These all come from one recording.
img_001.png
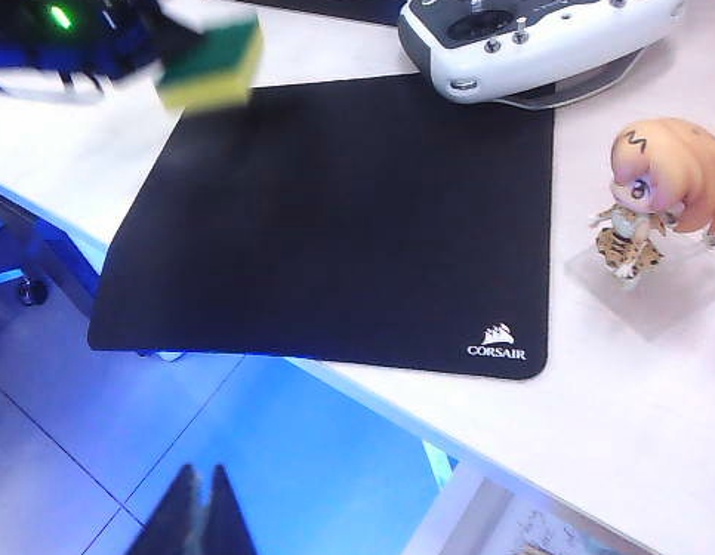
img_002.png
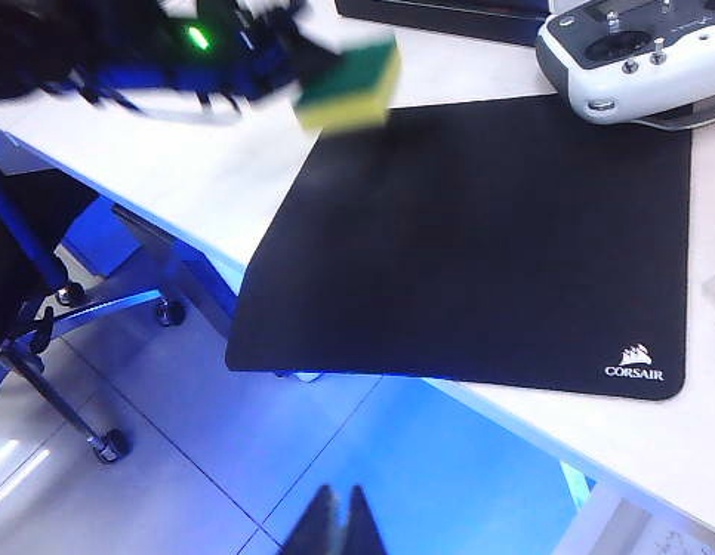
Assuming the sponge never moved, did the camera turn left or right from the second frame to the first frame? right
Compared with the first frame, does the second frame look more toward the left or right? left
